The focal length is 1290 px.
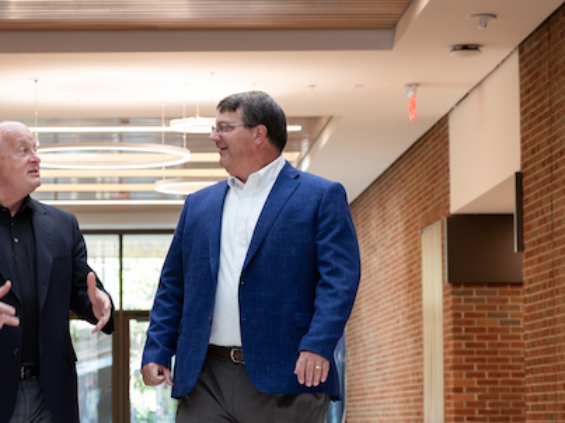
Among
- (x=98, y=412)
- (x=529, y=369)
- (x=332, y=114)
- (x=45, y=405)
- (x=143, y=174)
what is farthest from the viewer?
(x=98, y=412)

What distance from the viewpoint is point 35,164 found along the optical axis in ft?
11.9

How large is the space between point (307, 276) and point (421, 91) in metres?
8.51

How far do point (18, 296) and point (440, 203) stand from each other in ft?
32.5

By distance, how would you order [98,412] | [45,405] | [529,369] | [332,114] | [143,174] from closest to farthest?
1. [45,405]
2. [529,369]
3. [332,114]
4. [143,174]
5. [98,412]

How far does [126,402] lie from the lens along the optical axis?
64.3 ft

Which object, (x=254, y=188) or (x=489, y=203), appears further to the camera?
(x=489, y=203)

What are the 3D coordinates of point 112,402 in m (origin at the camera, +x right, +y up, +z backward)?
(-2.59, -2.94, -19.64)

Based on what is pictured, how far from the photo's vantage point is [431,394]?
44.0 feet

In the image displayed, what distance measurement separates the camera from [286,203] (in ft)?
12.0

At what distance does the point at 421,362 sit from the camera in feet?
46.1

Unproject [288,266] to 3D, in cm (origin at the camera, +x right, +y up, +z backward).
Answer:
(1, -15, -357)

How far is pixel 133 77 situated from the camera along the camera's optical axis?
36.1 feet

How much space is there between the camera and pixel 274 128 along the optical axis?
378 cm

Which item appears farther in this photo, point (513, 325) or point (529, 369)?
point (513, 325)

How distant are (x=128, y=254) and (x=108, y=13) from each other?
10.4 metres

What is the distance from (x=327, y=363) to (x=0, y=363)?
2.86 ft

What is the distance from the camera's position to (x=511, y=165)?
11.0m

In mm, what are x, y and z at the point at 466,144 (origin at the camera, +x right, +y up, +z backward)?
(1681, 611, -12283)

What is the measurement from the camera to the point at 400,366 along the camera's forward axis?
15.2 meters

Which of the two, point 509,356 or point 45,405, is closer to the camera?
point 45,405

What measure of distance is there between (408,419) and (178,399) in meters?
11.3

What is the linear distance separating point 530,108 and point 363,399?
7.93 metres
